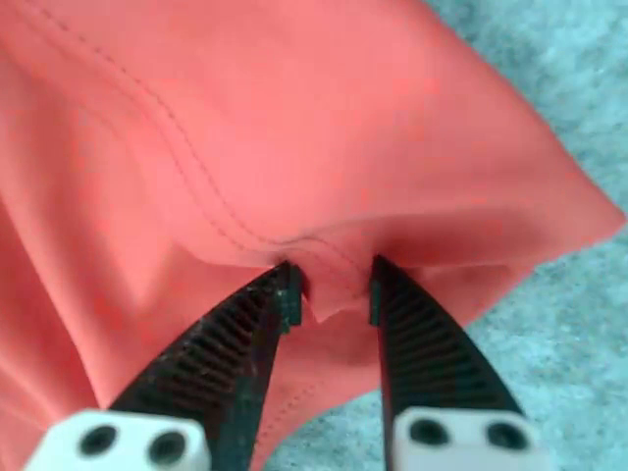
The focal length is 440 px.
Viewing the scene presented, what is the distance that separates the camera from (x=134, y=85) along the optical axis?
0.102 metres

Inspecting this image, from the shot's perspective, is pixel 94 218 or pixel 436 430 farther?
pixel 94 218

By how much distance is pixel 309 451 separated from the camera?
0.178 metres

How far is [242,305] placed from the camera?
0.365 feet

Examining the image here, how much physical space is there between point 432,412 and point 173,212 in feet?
0.262

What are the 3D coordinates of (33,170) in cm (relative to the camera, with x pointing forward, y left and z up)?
(11.4, 7.0, 1.5)

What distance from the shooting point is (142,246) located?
128mm

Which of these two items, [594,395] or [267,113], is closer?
[267,113]

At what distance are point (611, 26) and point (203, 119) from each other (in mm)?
86

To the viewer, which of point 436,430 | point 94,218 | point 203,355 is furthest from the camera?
point 94,218

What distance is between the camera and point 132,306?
0.138 meters

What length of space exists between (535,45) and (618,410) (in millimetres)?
124

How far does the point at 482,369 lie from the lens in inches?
3.45

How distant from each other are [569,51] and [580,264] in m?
0.056

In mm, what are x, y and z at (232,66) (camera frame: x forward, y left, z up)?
(98, 17, 36)

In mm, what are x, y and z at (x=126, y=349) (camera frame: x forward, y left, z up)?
(144, 59, -39)

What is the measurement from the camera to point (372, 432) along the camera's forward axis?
164 mm

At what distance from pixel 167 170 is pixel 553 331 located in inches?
4.59

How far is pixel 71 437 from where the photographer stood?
7.5 cm

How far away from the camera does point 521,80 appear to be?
0.092 meters

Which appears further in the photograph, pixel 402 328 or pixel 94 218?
pixel 94 218

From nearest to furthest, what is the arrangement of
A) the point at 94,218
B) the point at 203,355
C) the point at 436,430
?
the point at 436,430, the point at 203,355, the point at 94,218

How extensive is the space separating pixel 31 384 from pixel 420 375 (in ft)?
0.425
